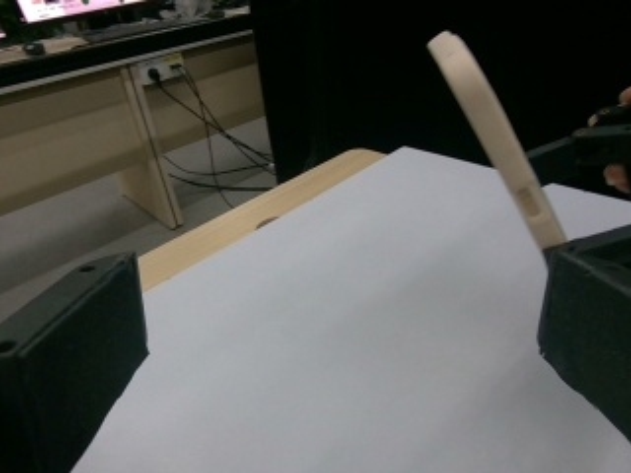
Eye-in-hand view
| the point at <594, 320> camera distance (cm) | 8 |
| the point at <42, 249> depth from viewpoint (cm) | 182 |
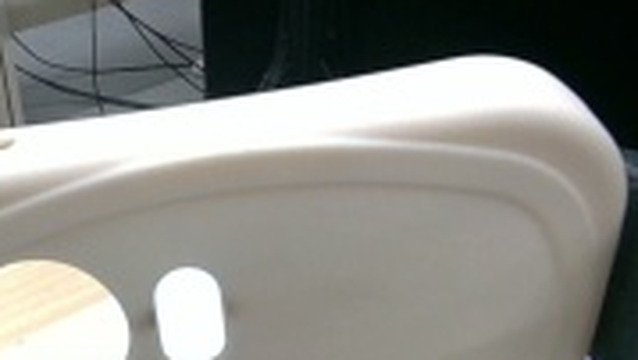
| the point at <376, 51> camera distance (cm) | 149 |
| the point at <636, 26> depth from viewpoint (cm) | 110 |
